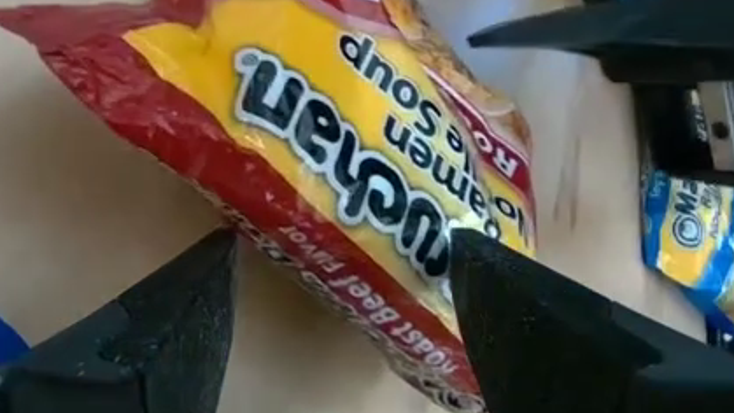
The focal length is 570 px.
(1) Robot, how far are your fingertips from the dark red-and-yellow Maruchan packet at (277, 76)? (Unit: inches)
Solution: 1.4
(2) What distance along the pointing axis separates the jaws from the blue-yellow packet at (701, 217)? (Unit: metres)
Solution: 0.199
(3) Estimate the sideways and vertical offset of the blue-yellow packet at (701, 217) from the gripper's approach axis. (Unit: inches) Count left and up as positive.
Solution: -9.0, -3.7
